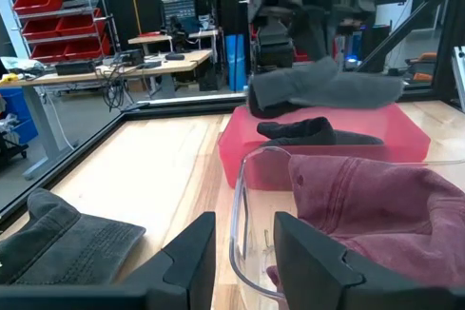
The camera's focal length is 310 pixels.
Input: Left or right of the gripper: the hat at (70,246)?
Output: Left.
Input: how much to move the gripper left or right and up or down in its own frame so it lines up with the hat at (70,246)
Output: Left by 15.5 centimeters; down by 11.4 centimeters.
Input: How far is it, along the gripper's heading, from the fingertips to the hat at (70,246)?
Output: ~16.0 centimeters.
